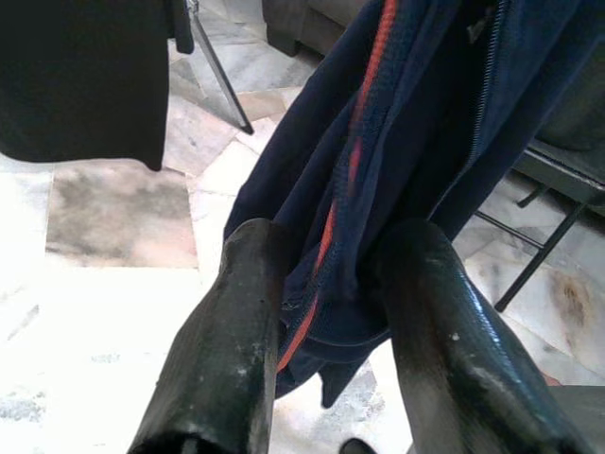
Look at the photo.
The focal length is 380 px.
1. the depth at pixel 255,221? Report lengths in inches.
3
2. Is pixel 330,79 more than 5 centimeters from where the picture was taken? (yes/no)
yes
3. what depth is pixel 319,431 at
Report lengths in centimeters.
71
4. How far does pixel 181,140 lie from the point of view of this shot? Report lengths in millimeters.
1071
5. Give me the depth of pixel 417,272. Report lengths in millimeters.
75
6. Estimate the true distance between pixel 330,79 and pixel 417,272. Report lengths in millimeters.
52
